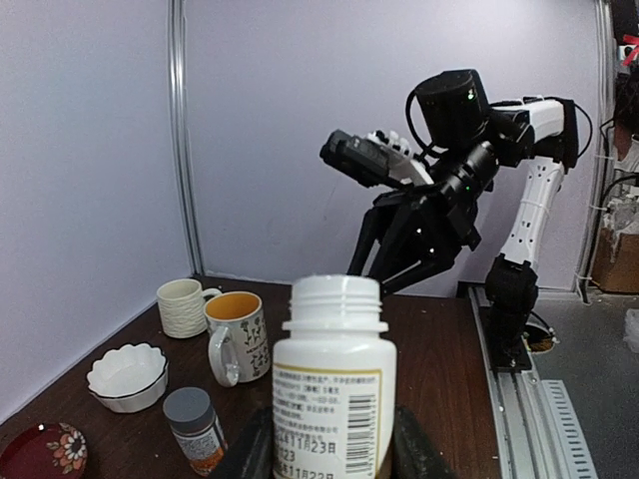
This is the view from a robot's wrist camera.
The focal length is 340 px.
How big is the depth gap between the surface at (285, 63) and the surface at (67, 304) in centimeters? The gap is 18.6 centimetres.
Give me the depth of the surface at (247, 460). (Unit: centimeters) The camera is 6.4 centimetres from the surface at (247, 460).
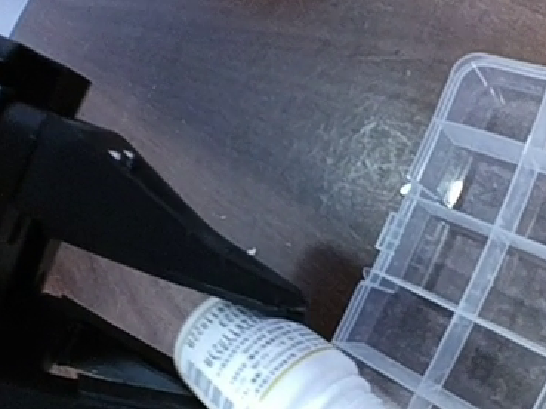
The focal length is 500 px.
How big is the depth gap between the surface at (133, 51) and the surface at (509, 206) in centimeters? The gap is 18.1 centimetres.
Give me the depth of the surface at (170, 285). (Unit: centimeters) The camera is 22.8 centimetres from the surface at (170, 285).
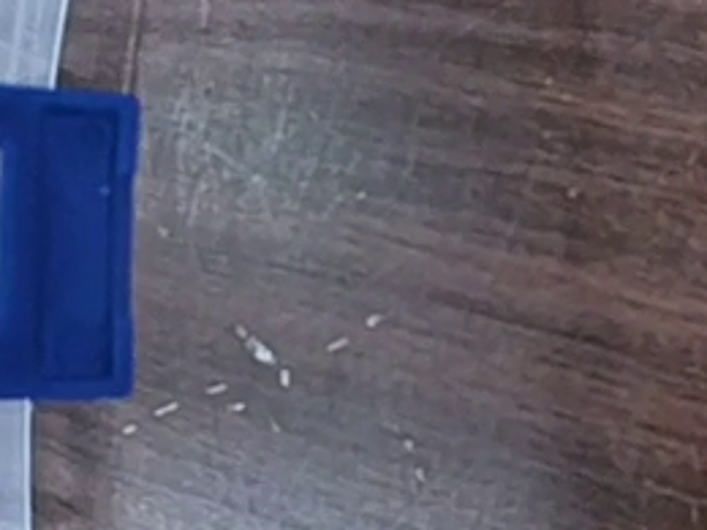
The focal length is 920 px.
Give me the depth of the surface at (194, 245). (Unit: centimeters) The camera is 13.3 centimetres from the surface at (194, 245).
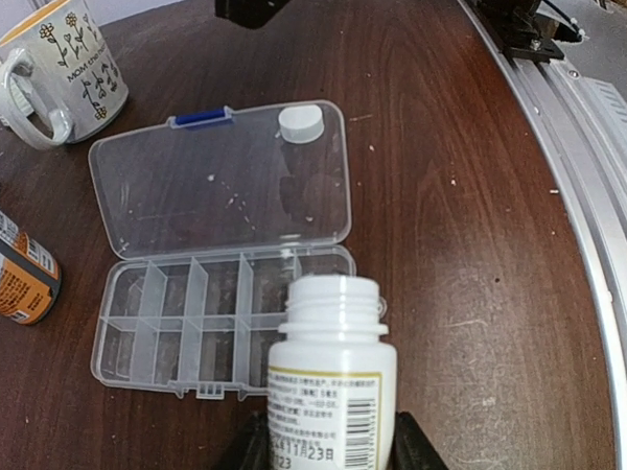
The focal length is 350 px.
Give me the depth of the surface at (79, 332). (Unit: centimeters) The camera is 16.9 centimetres from the surface at (79, 332).
